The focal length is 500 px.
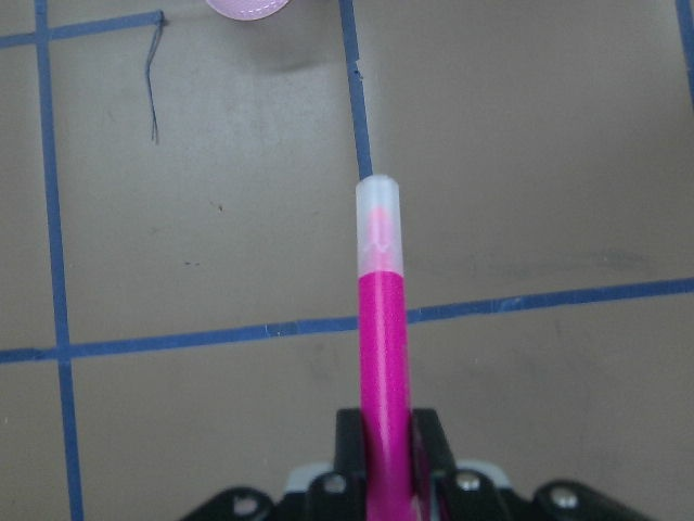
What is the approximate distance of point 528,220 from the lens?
1.169ft

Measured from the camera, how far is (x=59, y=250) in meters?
0.38

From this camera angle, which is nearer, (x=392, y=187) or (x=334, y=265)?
(x=392, y=187)

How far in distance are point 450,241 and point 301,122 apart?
0.14 meters

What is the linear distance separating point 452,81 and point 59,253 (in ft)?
1.05

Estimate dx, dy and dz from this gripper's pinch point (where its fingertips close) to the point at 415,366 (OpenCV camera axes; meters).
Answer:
(0.035, 0.017, 0.196)

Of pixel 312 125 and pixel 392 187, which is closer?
pixel 392 187

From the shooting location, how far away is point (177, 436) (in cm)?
36.6

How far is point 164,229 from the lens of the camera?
1.232 feet

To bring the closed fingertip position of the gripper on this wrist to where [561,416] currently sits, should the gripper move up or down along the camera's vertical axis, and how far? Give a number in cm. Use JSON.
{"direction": "down", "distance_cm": 5.0}

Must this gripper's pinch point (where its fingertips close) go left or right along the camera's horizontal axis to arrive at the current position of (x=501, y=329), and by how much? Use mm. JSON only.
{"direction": "right", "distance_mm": 95}

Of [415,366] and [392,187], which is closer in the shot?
[392,187]

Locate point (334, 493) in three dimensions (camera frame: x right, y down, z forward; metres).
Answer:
(-0.003, 0.051, 0.110)

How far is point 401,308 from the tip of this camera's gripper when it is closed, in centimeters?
4.2

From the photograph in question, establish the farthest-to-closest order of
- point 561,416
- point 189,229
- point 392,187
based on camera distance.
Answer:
point 189,229 > point 561,416 > point 392,187

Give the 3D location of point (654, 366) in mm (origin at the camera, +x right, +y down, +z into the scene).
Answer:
(209, 72, 345)

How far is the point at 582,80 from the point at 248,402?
33.2 centimetres

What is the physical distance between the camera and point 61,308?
378mm

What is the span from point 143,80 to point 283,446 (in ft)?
0.96

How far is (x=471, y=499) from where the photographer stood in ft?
0.35

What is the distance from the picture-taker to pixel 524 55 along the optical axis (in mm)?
363

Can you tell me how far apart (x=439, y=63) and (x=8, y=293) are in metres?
0.37

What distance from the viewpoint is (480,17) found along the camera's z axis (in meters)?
0.37

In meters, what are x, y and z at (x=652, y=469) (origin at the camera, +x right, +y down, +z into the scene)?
(0.206, 0.142, 0.341)

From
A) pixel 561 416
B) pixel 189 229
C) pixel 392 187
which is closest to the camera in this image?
pixel 392 187

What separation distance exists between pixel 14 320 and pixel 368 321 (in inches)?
13.34

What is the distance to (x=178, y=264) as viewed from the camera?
1.224 feet
